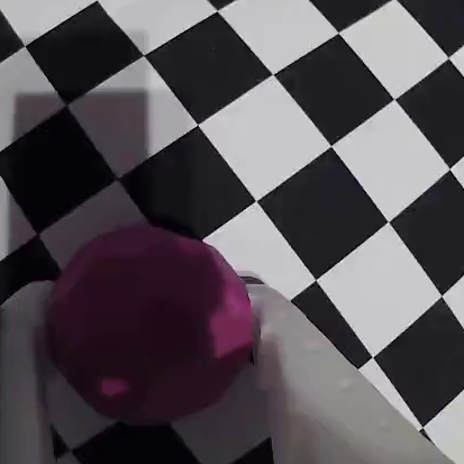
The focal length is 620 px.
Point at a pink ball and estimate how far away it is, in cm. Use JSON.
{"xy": [149, 324], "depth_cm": 10.0}
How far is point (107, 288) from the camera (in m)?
0.103
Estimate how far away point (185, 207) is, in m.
0.126
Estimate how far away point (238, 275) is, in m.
0.122
